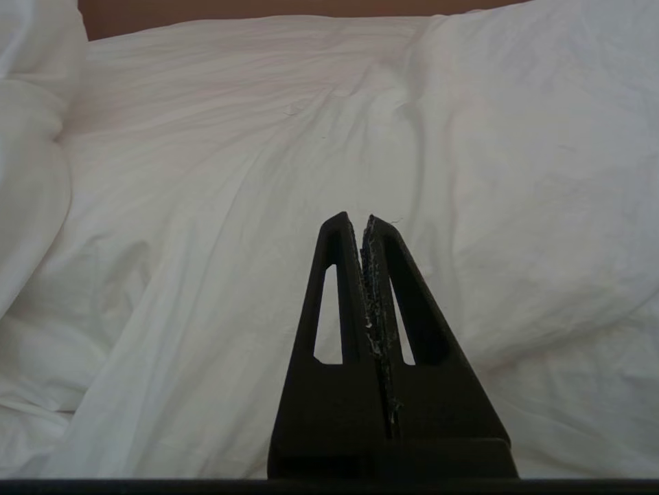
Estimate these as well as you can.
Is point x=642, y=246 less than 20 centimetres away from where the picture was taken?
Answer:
No.
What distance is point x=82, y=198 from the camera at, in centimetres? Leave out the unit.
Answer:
38.5
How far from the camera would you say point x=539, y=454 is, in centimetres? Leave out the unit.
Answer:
39.2
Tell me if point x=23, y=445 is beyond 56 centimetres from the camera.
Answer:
No.
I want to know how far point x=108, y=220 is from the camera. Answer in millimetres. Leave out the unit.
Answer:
373
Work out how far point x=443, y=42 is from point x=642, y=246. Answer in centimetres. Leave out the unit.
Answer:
26.8
